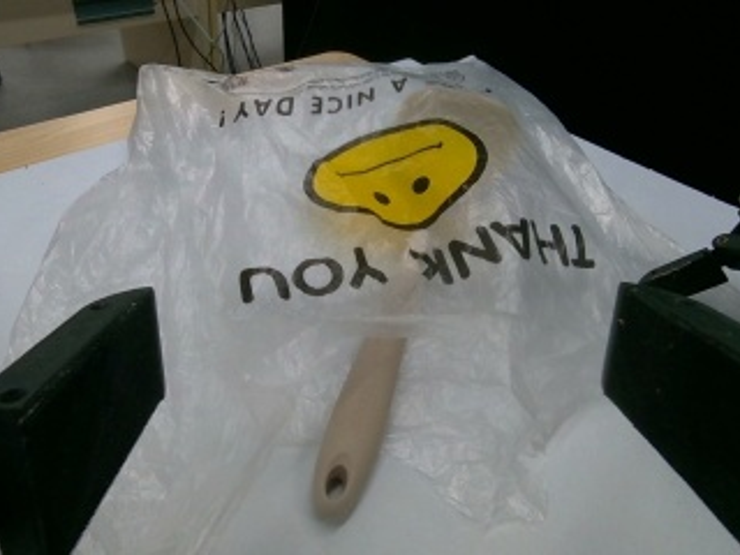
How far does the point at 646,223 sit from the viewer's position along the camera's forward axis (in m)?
0.367

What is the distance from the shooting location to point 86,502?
70 millimetres

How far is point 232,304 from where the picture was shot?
0.845ft

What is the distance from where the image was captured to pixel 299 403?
0.223 m

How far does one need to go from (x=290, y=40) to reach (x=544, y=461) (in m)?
1.469

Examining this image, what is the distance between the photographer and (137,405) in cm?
8.5

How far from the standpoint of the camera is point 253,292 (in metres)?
0.264

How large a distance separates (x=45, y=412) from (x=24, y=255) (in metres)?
0.249

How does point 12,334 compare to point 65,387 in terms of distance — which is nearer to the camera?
point 65,387

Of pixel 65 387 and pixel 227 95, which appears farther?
pixel 227 95

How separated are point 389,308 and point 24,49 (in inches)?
87.22

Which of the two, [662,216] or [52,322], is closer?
[52,322]

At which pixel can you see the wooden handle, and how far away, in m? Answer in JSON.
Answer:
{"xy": [357, 426], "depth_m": 0.212}

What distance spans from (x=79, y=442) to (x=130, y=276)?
212 millimetres

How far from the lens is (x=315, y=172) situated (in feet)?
1.079

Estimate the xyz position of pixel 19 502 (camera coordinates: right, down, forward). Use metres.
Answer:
(-0.044, 0.028, 0.059)

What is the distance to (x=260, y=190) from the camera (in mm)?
314

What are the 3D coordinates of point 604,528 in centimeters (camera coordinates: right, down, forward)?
(9.2, 9.9, 20.4)
